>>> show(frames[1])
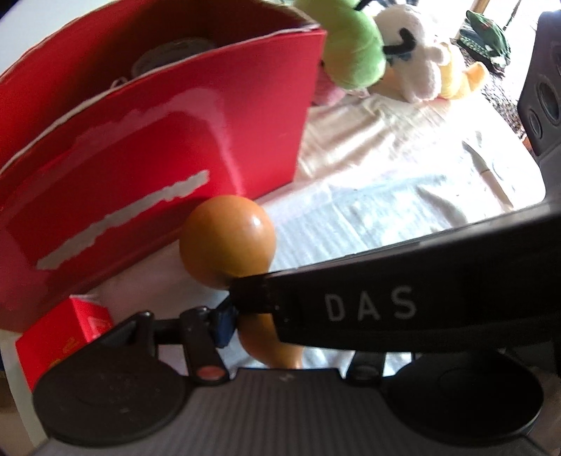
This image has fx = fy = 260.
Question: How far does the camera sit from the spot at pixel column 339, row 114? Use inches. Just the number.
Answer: 10.8

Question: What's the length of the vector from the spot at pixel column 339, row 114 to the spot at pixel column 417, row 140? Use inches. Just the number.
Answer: 4.0

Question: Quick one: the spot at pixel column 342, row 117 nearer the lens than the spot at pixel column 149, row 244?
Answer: no

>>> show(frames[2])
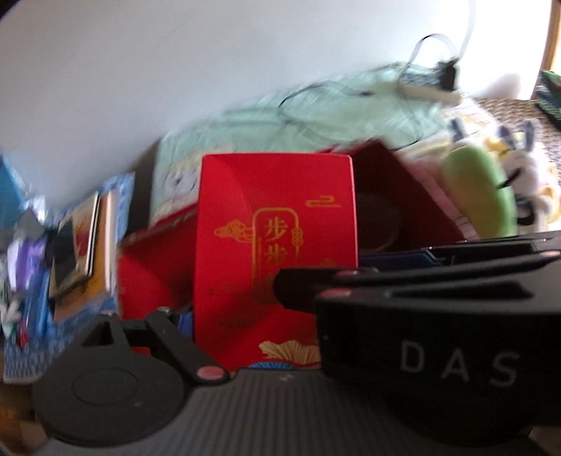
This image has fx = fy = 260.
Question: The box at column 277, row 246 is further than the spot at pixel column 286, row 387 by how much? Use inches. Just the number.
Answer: 2.3

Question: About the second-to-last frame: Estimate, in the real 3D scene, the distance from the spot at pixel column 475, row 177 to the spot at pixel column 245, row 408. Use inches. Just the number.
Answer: 14.4

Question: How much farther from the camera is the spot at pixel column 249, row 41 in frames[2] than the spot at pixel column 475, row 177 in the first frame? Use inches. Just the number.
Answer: 7.5

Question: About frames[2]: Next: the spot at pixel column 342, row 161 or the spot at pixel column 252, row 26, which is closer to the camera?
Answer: spot at pixel column 342, row 161

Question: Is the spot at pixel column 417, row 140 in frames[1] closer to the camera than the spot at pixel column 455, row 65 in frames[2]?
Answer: yes

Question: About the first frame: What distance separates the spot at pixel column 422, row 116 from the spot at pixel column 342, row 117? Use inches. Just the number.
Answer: 5.1

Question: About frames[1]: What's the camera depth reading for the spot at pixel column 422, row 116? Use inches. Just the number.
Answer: 12.0

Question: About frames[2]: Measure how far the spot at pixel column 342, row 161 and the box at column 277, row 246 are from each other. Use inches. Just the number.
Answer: 2.1

